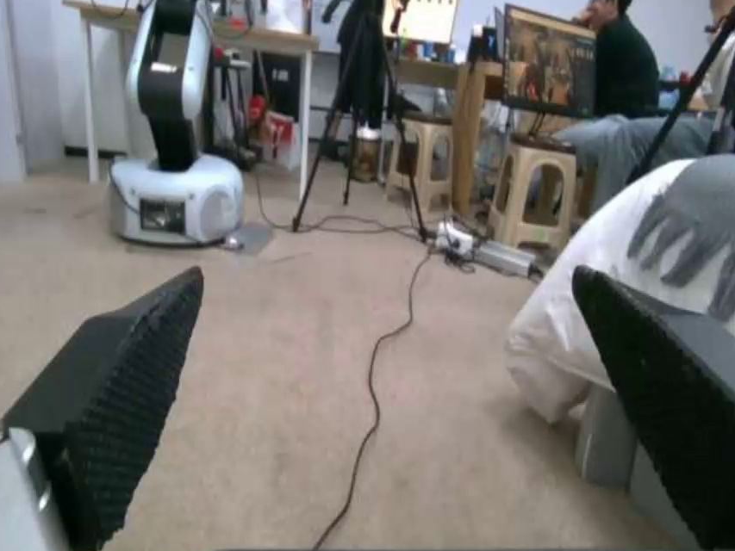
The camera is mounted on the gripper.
Please report the distance between the lens and the surface at 513,27. I need it in feet. Digits only. 6.6
Please report the distance between the lens and the surface at 556,355. I need it in feet. Digits only. 3.0
Please report the distance between the lens and the surface at 349,193. I need it in feet. Digits only. 9.3
